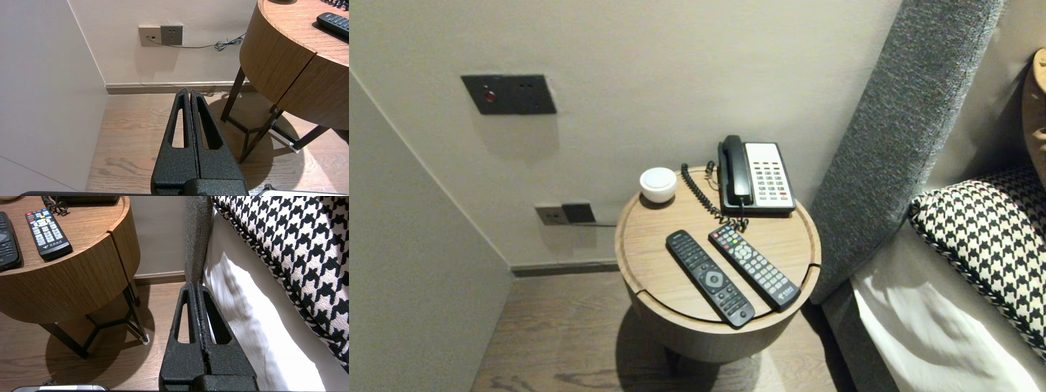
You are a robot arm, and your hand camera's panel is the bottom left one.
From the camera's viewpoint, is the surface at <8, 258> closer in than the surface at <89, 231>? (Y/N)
Y

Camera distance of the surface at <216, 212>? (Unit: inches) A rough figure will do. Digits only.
16

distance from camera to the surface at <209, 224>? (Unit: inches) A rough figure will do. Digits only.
17

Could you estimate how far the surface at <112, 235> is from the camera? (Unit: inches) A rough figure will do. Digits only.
14

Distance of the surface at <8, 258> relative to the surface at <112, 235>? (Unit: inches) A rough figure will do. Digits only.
7

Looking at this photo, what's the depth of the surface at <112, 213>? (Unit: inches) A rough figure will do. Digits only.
17

